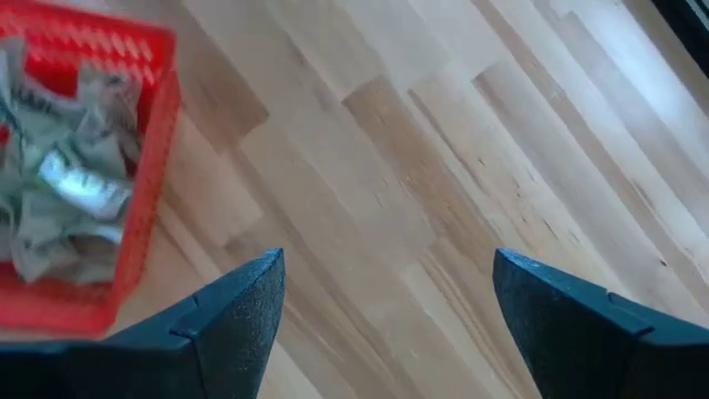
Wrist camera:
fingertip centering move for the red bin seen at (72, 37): Left: 16.5 centimeters, up: 7.0 centimeters.
